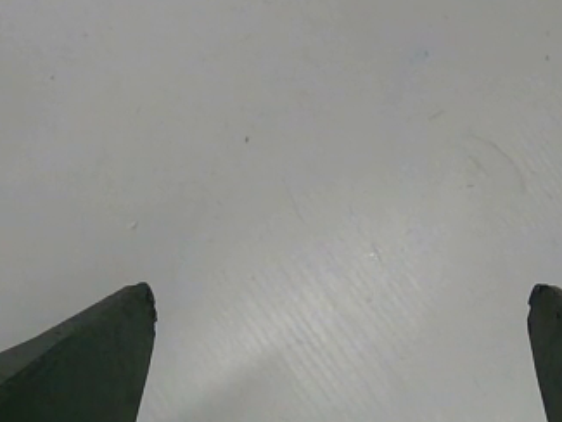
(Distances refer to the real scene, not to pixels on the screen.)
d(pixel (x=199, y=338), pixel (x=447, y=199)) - 14.8 centimeters.
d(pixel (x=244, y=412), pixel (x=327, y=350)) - 4.9 centimeters.
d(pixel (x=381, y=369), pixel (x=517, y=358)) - 7.6 centimeters.
